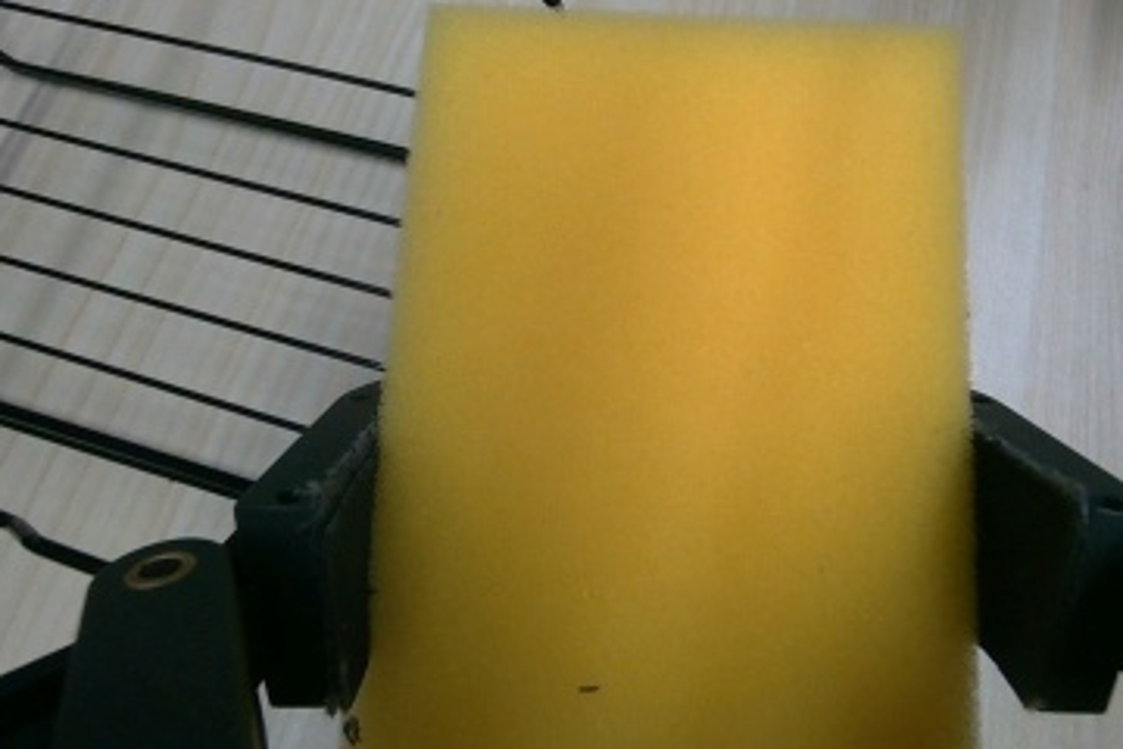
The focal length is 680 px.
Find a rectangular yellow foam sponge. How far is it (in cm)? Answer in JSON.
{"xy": [675, 519], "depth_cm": 7.5}
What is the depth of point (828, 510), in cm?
7.6
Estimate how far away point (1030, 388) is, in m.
0.180
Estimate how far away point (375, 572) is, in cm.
7.7
